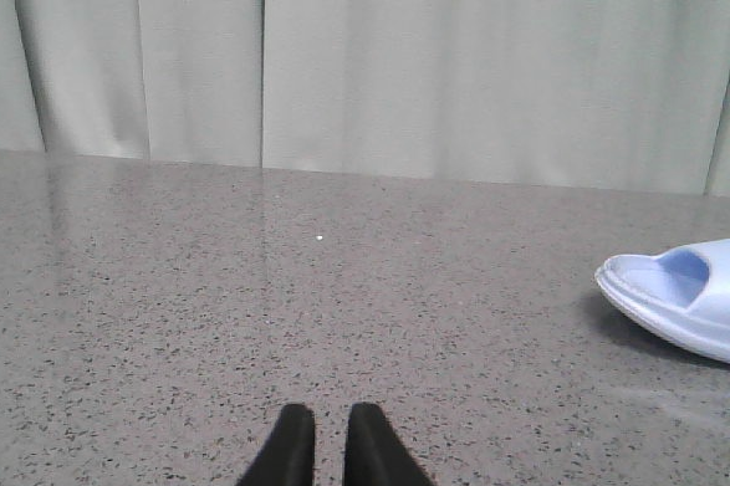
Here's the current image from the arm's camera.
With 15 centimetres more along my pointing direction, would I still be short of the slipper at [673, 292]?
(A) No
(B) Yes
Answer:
(B)
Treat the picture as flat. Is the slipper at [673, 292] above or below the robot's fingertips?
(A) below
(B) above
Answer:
(B)
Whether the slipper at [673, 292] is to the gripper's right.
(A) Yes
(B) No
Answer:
(A)
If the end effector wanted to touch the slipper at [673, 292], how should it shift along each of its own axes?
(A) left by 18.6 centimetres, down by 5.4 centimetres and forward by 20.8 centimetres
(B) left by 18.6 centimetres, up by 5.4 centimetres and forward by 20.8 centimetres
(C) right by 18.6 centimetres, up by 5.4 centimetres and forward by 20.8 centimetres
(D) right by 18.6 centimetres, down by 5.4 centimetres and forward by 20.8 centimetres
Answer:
(D)
